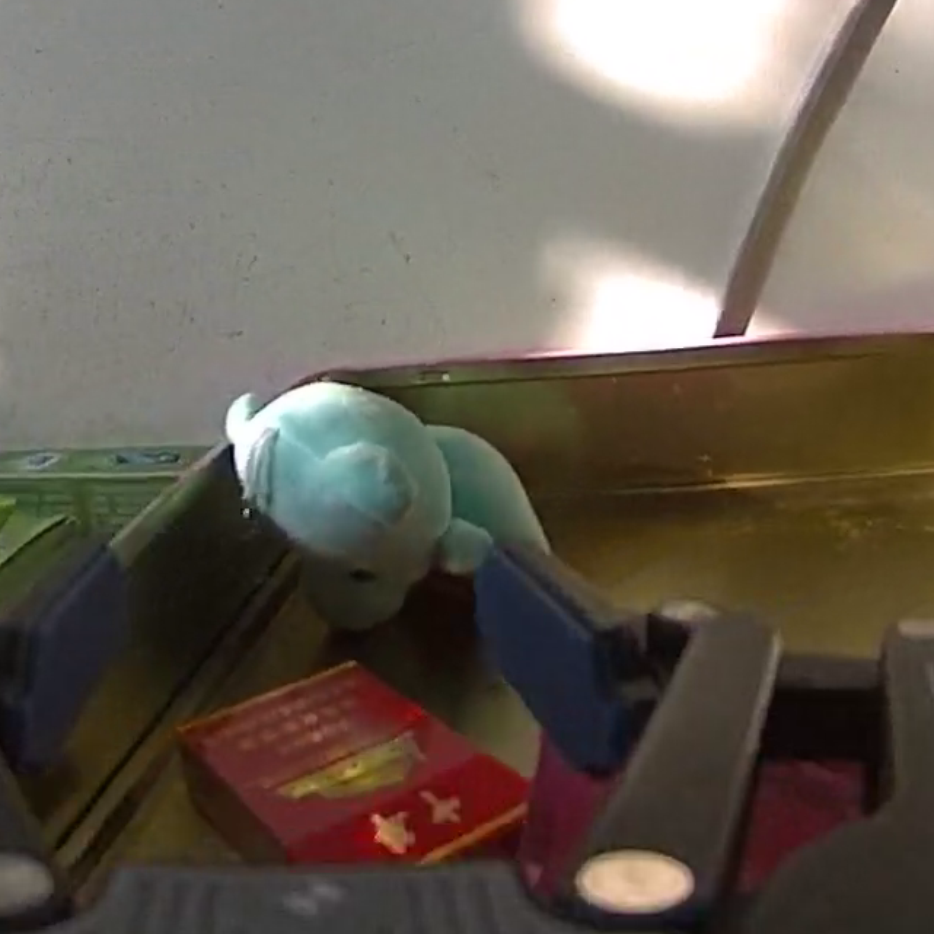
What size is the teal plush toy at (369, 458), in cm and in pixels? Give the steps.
Physical size ≈ 6.4 cm
Opposite edges: (335, 383), (422, 576)
Apparent size = √((422 − 335)² + (576 − 383)²) = 212 px
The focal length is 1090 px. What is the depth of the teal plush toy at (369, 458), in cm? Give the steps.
Depth = focal length × physical size / apparent size = 1090 × 6.4 / 212 = 32.9 cm
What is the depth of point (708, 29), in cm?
37.0
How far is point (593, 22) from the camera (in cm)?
37.9
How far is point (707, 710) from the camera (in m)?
0.076
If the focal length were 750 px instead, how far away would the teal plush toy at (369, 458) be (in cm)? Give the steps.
Depth = focal length × physical size / apparent size = 750 × 6.4 / 212 = 22.6 cm
